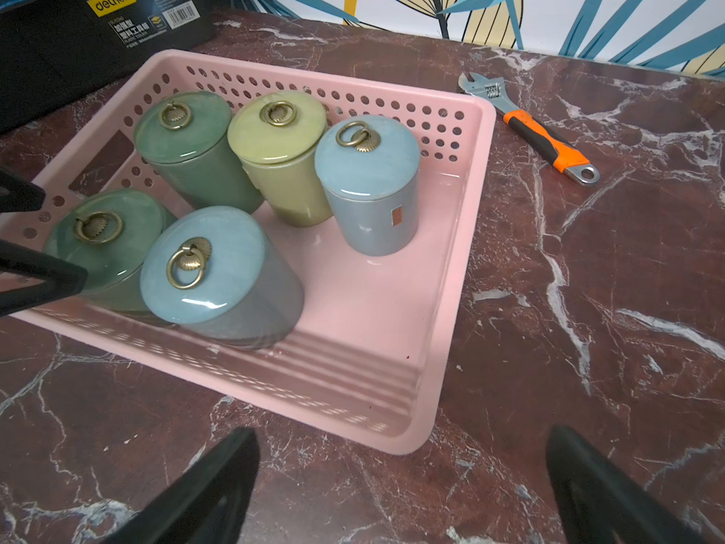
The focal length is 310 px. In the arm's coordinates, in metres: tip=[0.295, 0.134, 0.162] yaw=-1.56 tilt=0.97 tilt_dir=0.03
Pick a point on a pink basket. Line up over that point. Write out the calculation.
Pink basket: at (351, 376)
Going straight down, the gripper lands at: (404, 445)
Offset right in the picture ≈ -0.045 m
Offset up in the picture ≈ 0.046 m
Picture right, in the arm's axes = (cos(yaw), sin(yaw)) = (cos(-1.56), sin(-1.56)) = (0.011, -1.000)
Picture up, in the arm's axes = (-sin(yaw), cos(yaw)) = (1.000, 0.011)
Move = offset right * picture right + offset up * picture up = -0.045 * (0.011, -1.000) + 0.046 * (1.000, 0.011) = (0.046, 0.046) m
Target = tip + move = (0.295, 0.134) + (0.046, 0.046) = (0.341, 0.180) m
Distance to move = sqrt(0.046^2 + 0.046^2) = 0.065 m
Lined up before moving (within 0.02 m)? 0.065 >= 0.02, so no
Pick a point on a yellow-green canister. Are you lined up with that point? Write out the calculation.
Yellow-green canister: at (276, 129)
Going straight down, the gripper lands at: (404, 445)
Offset right in the picture ≈ -0.098 m
Offset up in the picture ≈ 0.197 m
Picture right, in the arm's axes = (cos(yaw), sin(yaw)) = (cos(-1.56), sin(-1.56)) = (0.011, -1.000)
Picture up, in the arm's axes = (-sin(yaw), cos(yaw)) = (1.000, 0.011)
Move = offset right * picture right + offset up * picture up = -0.098 * (0.011, -1.000) + 0.197 * (1.000, 0.011) = (0.196, 0.100) m
Target = tip + move = (0.295, 0.134) + (0.196, 0.100) = (0.491, 0.234) m
Distance to move = sqrt(0.196^2 + 0.100^2) = 0.220 m
Lined up (within 0.02 m)? 0.220 >= 0.02, so no
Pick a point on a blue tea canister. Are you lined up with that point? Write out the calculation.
Blue tea canister: at (222, 286)
Going straight down, the gripper lands at: (404, 445)
Offset right in the picture ≈ -0.112 m
Offset up in the picture ≈ 0.079 m
Picture right, in the arm's axes = (cos(yaw), sin(yaw)) = (cos(-1.56), sin(-1.56)) = (0.011, -1.000)
Picture up, in the arm's axes = (-sin(yaw), cos(yaw)) = (1.000, 0.011)
Move = offset right * picture right + offset up * picture up = -0.112 * (0.011, -1.000) + 0.079 * (1.000, 0.011) = (0.078, 0.113) m
Target = tip + move = (0.295, 0.134) + (0.078, 0.113) = (0.373, 0.247) m
Distance to move = sqrt(0.078^2 + 0.113^2) = 0.137 m
Lined up (within 0.02 m)? 0.137 >= 0.02, so no
